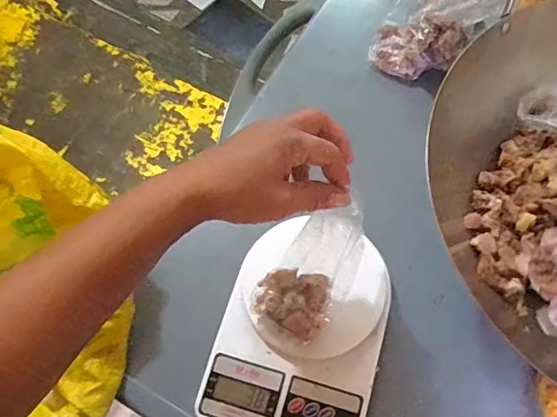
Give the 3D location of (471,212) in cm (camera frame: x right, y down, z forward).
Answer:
(19.1, 0.4, 47.8)

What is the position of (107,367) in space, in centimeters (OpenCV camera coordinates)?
(-15.8, 14.7, 46.5)

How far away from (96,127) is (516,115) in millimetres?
1368

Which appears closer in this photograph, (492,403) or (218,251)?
(492,403)

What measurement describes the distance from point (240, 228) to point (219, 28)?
142.4cm

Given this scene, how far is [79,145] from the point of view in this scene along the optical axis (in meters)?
1.560

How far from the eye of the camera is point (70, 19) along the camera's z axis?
1.795 metres

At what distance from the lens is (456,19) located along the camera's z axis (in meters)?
0.567

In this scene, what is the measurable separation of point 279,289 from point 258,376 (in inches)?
3.40

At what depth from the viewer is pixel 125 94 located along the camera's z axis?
5.396ft

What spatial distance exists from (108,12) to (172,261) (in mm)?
1525

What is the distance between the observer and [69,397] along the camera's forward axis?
45.5 centimetres

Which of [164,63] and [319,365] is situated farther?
[164,63]

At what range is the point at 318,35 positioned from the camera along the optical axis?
0.639m

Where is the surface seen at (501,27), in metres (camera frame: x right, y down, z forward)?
(0.230, -0.186, 0.499)

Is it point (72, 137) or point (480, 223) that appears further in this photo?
point (72, 137)

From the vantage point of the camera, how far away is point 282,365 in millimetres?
457

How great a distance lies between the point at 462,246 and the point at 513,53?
0.220m

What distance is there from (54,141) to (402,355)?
4.624ft

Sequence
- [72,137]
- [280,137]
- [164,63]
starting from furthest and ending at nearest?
[164,63]
[72,137]
[280,137]

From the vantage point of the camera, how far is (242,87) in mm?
651

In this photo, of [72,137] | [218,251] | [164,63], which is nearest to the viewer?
[218,251]

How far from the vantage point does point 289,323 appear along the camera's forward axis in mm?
443
